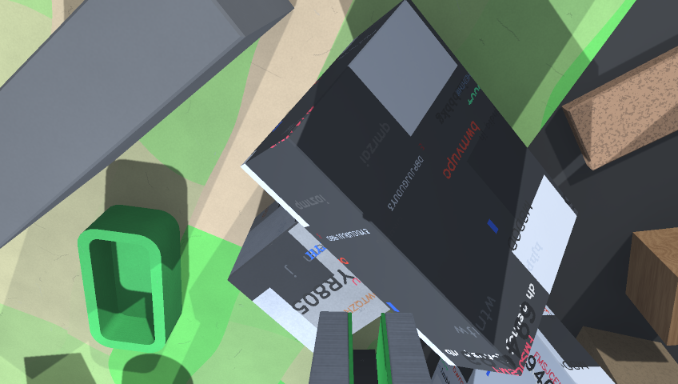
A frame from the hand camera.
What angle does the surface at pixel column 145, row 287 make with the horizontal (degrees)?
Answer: 0
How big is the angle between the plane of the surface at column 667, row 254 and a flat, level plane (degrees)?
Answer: 90
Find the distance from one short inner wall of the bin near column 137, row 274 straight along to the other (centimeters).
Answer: 6.4
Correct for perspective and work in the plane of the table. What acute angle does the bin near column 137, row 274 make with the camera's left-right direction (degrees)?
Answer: 83
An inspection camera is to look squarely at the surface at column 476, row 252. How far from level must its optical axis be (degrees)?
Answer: 39
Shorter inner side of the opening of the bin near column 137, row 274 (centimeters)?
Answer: 2.9
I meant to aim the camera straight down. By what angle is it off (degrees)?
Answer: 26
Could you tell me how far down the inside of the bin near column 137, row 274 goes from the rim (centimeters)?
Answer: 1.9
